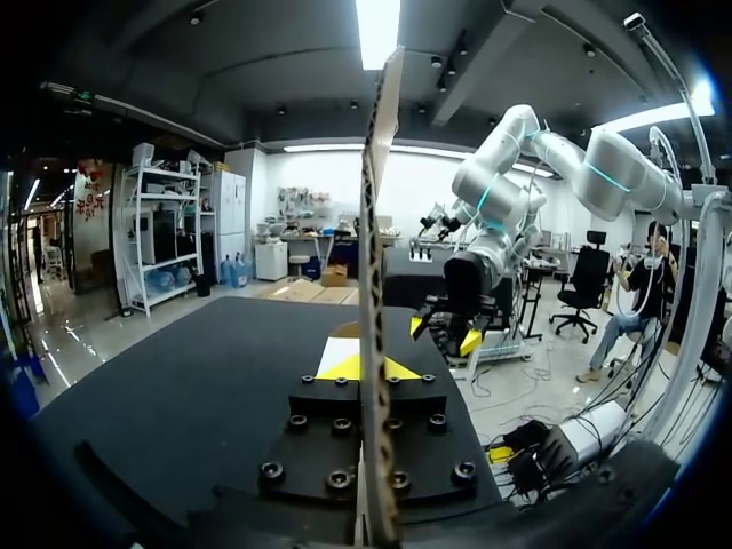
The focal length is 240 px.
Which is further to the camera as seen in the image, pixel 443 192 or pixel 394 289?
pixel 443 192

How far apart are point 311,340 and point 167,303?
10.578ft

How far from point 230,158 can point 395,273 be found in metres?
4.836

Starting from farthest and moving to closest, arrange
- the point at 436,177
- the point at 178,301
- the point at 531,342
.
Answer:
1. the point at 436,177
2. the point at 178,301
3. the point at 531,342

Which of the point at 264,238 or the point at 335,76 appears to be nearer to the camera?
the point at 335,76

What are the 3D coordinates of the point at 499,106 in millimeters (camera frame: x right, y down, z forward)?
(2434, -3002, 3260)

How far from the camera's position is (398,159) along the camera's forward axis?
15.640 ft

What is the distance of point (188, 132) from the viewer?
2.785 m

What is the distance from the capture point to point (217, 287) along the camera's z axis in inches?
130.54

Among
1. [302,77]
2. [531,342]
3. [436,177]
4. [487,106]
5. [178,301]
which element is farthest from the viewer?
[436,177]

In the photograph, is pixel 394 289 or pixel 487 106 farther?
pixel 487 106

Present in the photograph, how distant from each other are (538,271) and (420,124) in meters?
3.748

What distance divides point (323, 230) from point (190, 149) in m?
3.521

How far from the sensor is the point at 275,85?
9.741 ft

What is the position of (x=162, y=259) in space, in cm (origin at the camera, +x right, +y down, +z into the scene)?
(-259.2, -11.7, 223.7)

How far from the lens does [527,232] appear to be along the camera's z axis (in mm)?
1401

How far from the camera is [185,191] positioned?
2693 mm

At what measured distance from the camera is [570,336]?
1867 mm

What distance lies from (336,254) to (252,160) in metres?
2.641

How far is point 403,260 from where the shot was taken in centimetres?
162.5

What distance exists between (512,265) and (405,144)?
3.716 metres

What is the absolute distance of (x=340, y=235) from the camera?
4.391m

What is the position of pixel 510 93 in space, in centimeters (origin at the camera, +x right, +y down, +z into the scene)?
(234.3, -288.4, 266.6)
